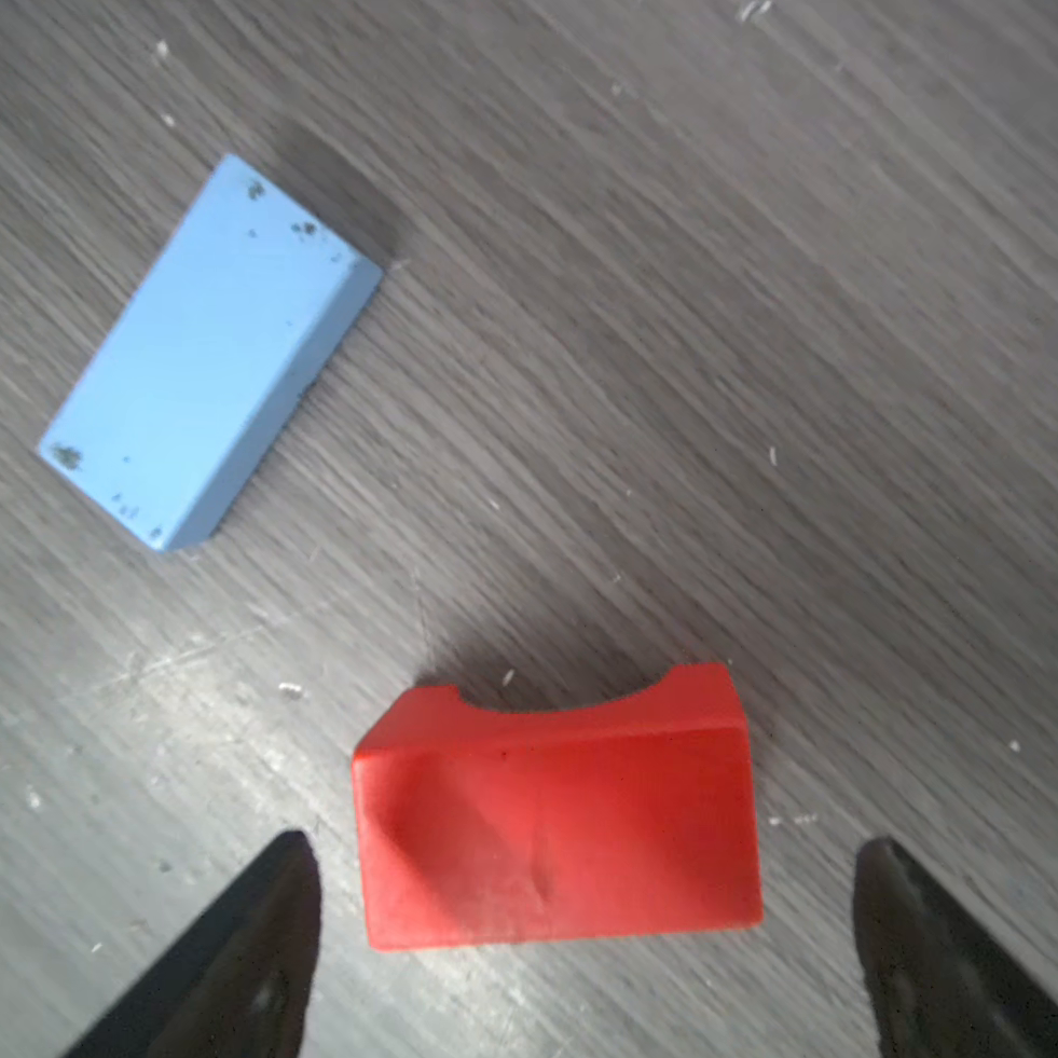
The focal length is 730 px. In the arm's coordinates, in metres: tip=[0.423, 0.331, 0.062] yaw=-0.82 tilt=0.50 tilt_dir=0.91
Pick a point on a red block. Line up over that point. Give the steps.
Red block: at (576, 823)
Spot straight below the gripper: (590, 841)
Gap right in the image ≈ -0.002 m
Gap up in the image ≈ 0.003 m
Image right, in the arm's axes = (cos(yaw), sin(yaw)) = (cos(-0.82), sin(-0.82)) = (0.682, -0.731)
Image up, in the arm's axes = (-sin(yaw), cos(yaw)) = (0.731, 0.682)
Move = gap right · image right + gap up · image up = -0.002 · (0.682, -0.731) + 0.003 · (0.731, 0.682) = (0.001, 0.004) m
Goal = tip + move = (0.423, 0.331) + (0.001, 0.004) = (0.424, 0.335) m
Length of the move = √(0.001² + 0.004²) = 0.004 m
Already lined up (within 0.02 m)? 0.004 < 0.02, so yes
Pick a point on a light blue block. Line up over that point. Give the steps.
Light blue block: at (245, 306)
Spot straight below the gripper: (590, 841)
Gap right in the image ≈ -0.058 m
Gap up in the image ≈ 0.075 m
Image right, in the arm's axes = (cos(yaw), sin(yaw)) = (cos(-0.82), sin(-0.82)) = (0.682, -0.731)
Image up, in the arm's axes = (-sin(yaw), cos(yaw)) = (0.731, 0.682)
Move = gap right · image right + gap up · image up = -0.058 · (0.682, -0.731) + 0.075 · (0.731, 0.682) = (0.015, 0.094) m
Goal = tip + move = (0.423, 0.331) + (0.015, 0.094) = (0.438, 0.425) m
Length of the move = √(0.015² + 0.094²) = 0.095 m
Already lined up (within 0.02 m)? 0.095 ≥ 0.02, so no
